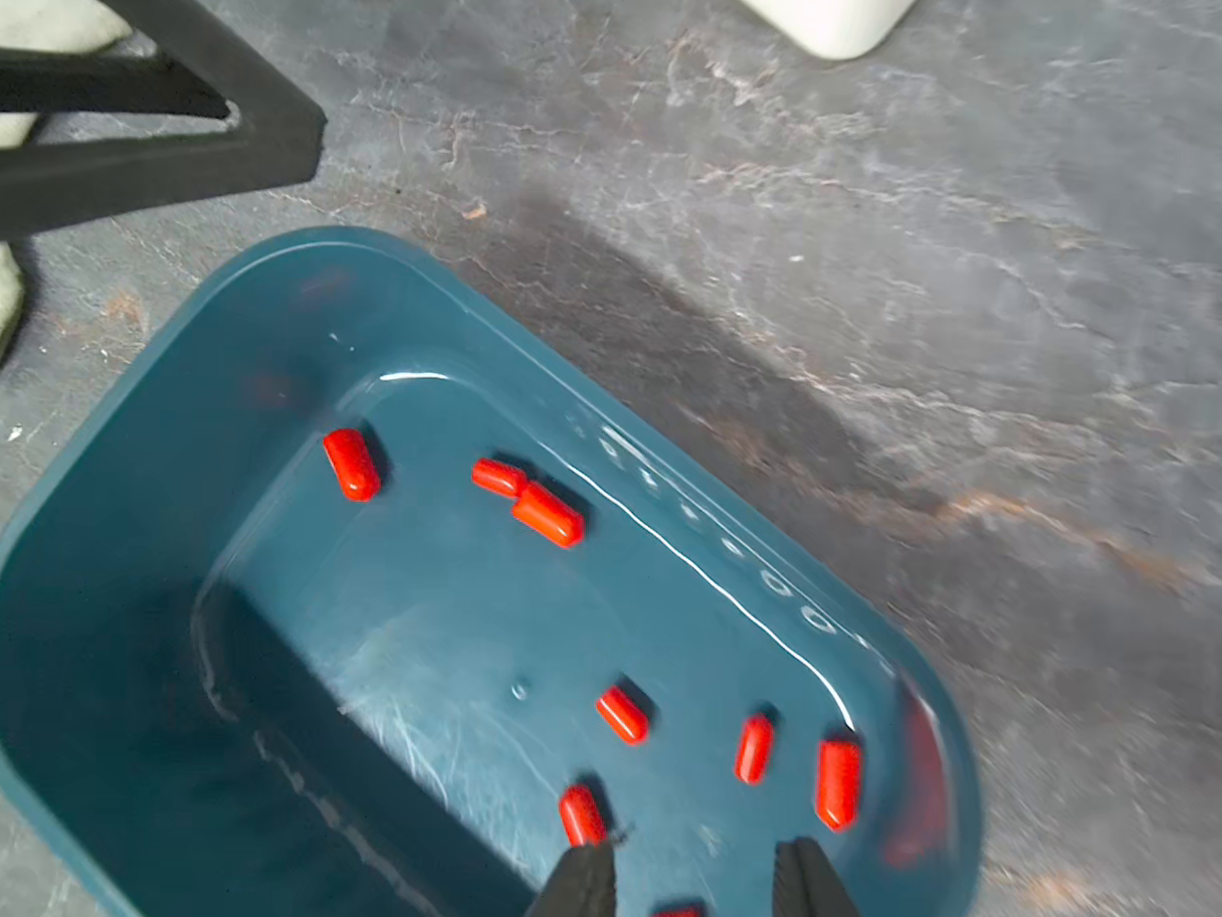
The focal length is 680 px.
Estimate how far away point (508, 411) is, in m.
0.235
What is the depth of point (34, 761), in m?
0.174
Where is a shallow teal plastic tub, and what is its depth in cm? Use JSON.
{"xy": [280, 687], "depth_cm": 22.9}
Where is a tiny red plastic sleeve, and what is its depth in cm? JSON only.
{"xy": [348, 451], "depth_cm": 23.0}
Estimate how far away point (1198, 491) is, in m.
0.220
